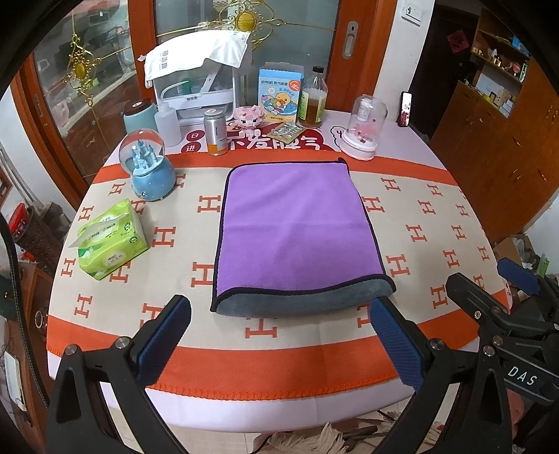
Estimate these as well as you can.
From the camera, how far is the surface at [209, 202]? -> 40.9 cm
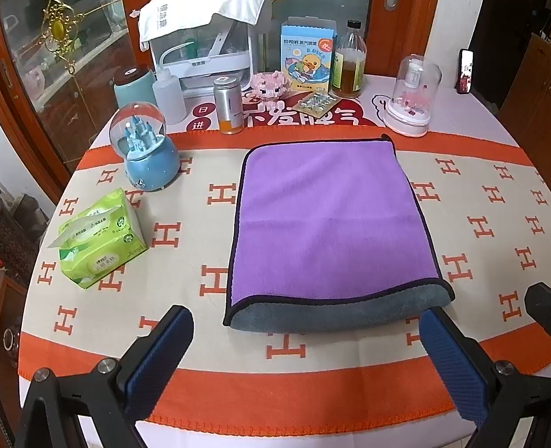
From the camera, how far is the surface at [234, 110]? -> 48.4 cm
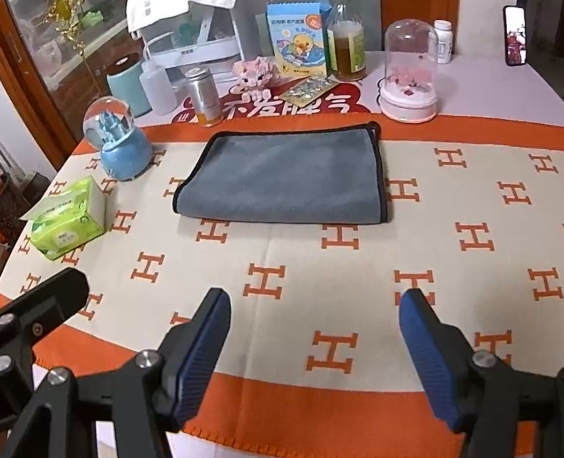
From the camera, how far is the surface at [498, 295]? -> 31.0 cm
